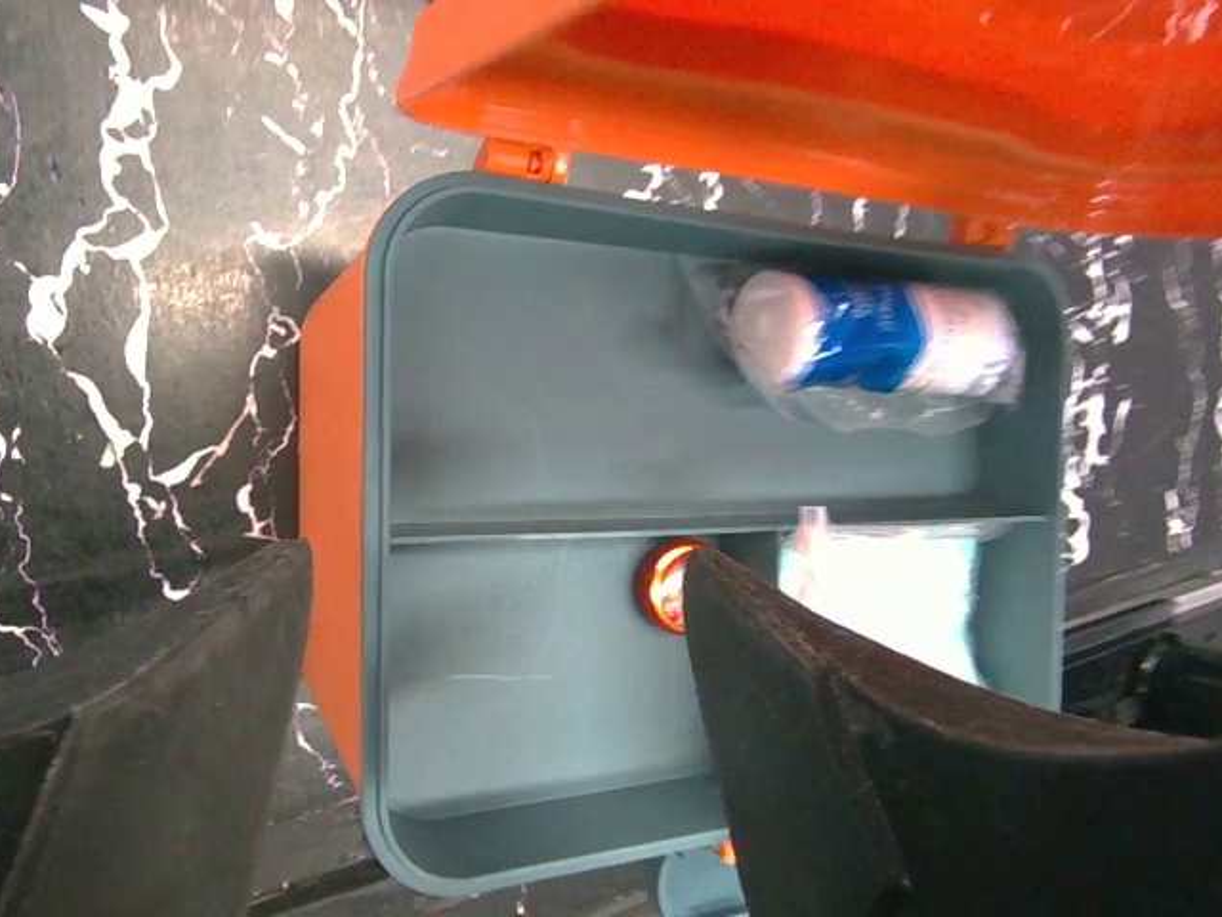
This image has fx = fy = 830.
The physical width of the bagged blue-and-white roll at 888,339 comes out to 2.8 cm.
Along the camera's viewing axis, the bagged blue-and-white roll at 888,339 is 21.2 cm out.
